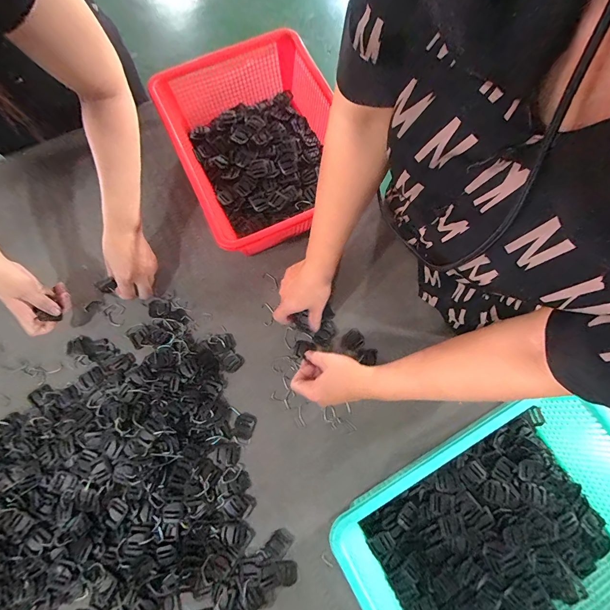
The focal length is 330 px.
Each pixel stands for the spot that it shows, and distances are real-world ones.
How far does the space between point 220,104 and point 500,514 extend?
2.774 ft

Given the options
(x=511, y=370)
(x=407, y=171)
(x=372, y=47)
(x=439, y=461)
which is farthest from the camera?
(x=439, y=461)

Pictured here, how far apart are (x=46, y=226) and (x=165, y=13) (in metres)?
1.84

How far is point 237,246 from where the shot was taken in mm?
481

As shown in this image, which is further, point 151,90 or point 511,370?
point 151,90

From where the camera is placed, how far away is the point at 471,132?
219 mm

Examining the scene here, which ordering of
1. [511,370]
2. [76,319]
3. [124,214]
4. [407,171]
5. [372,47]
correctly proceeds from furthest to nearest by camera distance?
[76,319], [124,214], [511,370], [407,171], [372,47]

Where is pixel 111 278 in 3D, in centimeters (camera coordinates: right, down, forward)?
(-31.9, -4.3, 55.2)

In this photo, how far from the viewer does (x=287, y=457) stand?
51.6 centimetres

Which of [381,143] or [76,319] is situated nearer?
[381,143]

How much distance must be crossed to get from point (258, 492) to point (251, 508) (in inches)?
0.94

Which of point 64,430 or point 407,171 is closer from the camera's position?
point 407,171

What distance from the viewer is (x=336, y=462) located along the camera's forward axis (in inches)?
20.10

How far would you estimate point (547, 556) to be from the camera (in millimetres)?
445

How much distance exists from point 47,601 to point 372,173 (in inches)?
28.59

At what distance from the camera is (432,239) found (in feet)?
1.08

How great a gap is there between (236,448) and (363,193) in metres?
0.42

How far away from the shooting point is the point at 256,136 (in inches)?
24.42

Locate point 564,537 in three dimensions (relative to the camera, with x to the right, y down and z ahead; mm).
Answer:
(374, 334, 458)

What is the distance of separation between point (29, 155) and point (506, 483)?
3.163ft

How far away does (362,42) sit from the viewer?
0.824 feet

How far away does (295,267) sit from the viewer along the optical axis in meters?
0.51

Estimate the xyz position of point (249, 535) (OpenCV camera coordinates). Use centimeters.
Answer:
(-8.1, 34.3, 49.1)
